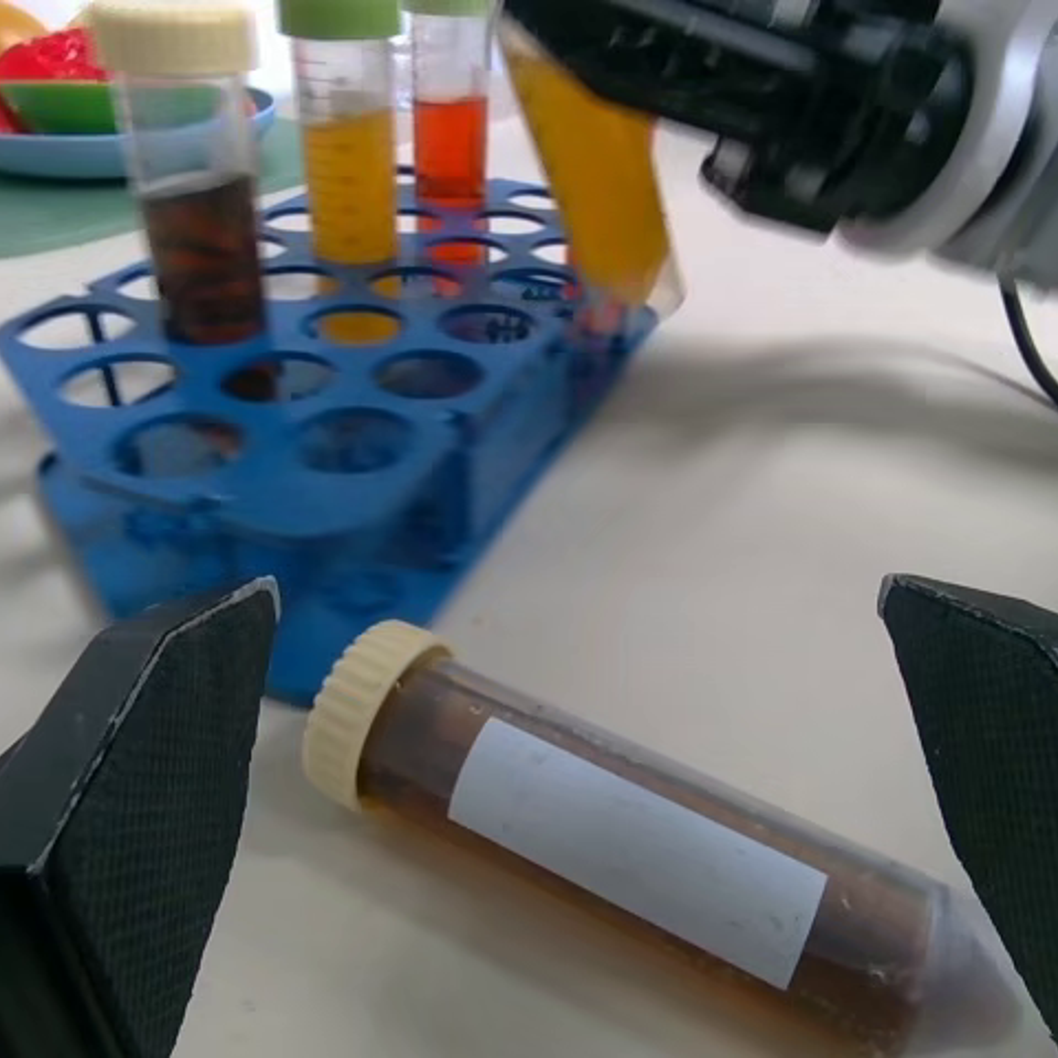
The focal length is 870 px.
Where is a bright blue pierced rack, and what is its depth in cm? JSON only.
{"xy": [358, 486], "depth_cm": 17.9}
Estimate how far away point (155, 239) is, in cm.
21.3
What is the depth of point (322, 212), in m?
0.275
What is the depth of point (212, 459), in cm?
19.7
